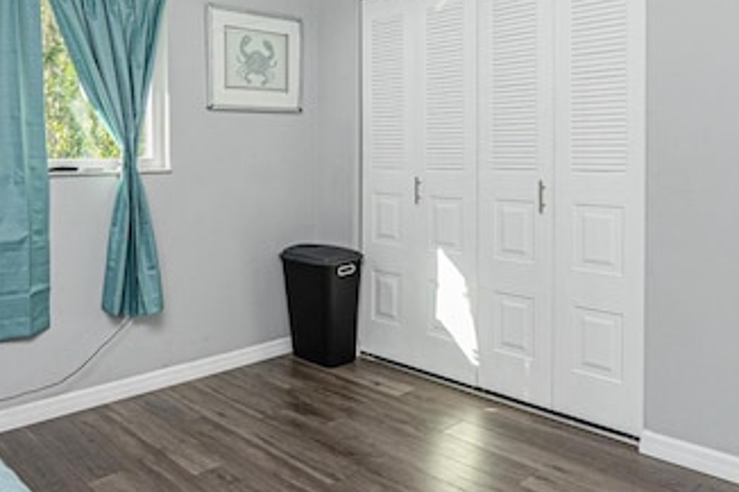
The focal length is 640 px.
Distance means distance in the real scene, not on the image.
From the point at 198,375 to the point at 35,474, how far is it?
1.14 meters

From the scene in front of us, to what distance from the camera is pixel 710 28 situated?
98.7 inches

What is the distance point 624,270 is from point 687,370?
0.43 metres

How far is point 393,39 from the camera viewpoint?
140 inches

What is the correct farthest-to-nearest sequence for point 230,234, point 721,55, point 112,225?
point 230,234 → point 112,225 → point 721,55

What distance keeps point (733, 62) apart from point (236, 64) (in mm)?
2311

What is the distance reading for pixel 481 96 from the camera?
322 centimetres

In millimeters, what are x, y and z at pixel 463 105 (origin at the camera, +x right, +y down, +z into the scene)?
(461, -726, 3305)

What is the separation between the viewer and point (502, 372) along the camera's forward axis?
3307mm

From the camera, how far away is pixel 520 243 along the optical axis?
3173mm

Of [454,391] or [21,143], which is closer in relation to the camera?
[21,143]

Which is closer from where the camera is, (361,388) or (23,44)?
(23,44)

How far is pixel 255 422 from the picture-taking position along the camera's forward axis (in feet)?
9.69

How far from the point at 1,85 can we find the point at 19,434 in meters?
1.53

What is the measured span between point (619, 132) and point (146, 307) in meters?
2.28

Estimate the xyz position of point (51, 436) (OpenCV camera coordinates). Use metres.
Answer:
(-1.39, 0.82, 2.72)

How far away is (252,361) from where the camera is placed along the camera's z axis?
3749 mm

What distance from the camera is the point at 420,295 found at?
362 cm

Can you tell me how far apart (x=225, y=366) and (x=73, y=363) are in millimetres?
878

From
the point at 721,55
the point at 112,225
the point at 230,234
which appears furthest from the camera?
the point at 230,234

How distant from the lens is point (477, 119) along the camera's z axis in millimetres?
3257

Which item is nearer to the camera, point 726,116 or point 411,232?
point 726,116

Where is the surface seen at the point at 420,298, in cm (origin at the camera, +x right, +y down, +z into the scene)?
(25, 27, 362)
